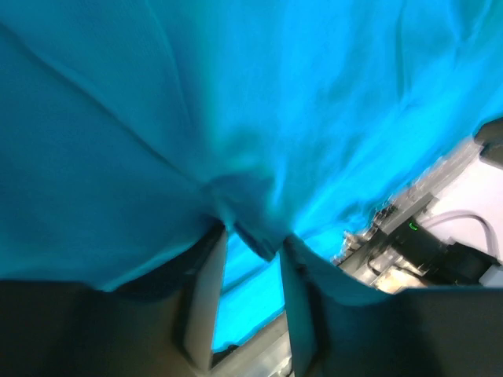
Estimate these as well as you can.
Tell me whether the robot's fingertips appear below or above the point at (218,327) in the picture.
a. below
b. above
b
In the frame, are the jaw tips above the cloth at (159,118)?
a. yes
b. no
b
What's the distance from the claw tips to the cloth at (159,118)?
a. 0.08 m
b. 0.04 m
a
